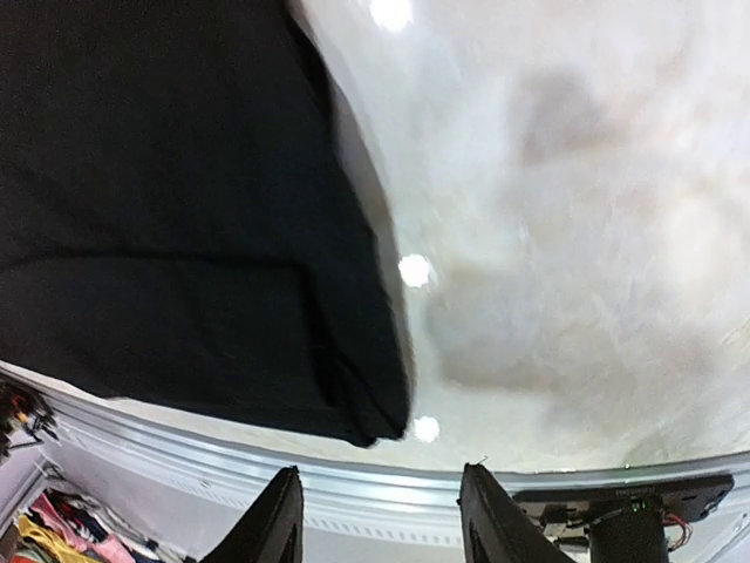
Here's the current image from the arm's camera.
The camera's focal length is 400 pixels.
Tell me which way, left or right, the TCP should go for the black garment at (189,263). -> left
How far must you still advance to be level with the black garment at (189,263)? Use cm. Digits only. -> 12.0
